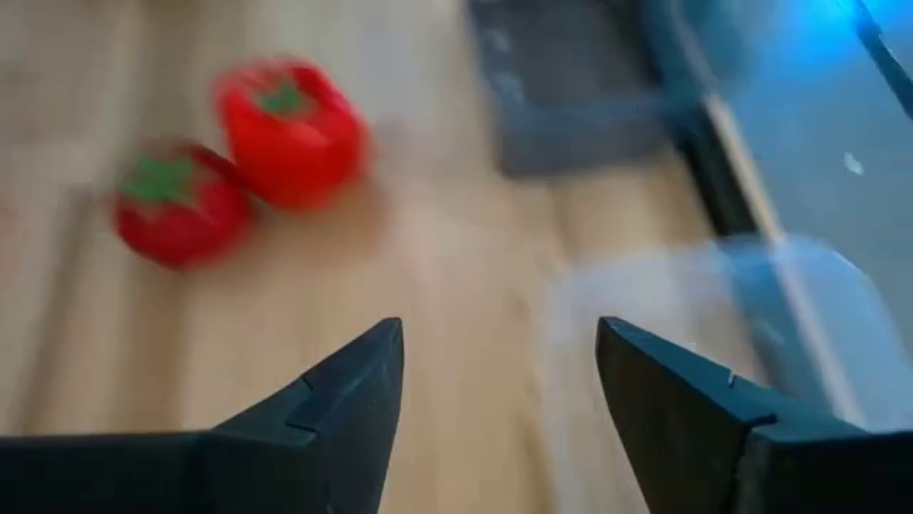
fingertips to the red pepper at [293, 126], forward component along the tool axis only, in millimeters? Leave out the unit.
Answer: 141
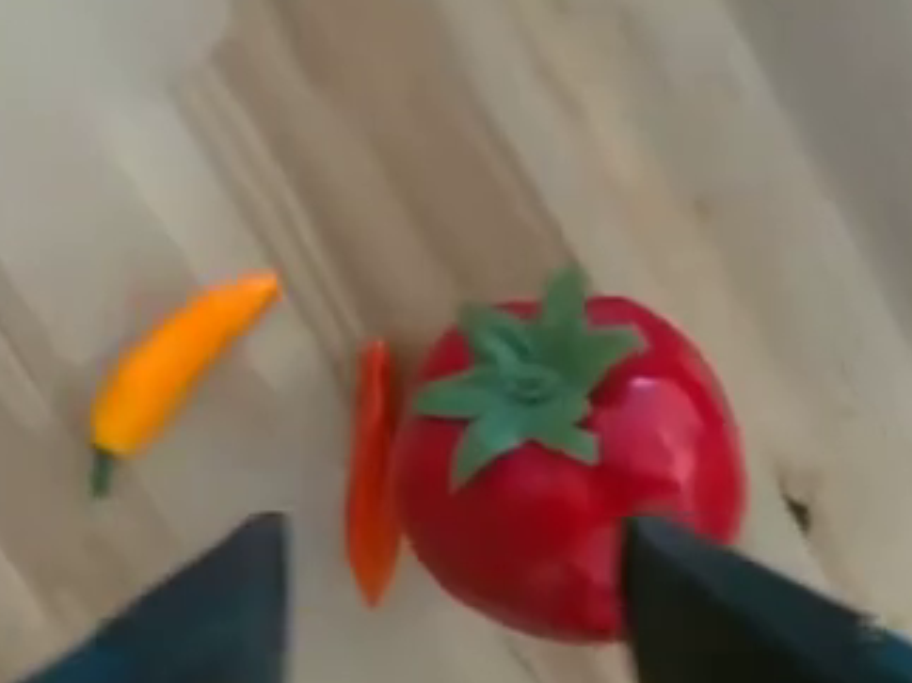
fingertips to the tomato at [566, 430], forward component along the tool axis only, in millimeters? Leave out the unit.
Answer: 46
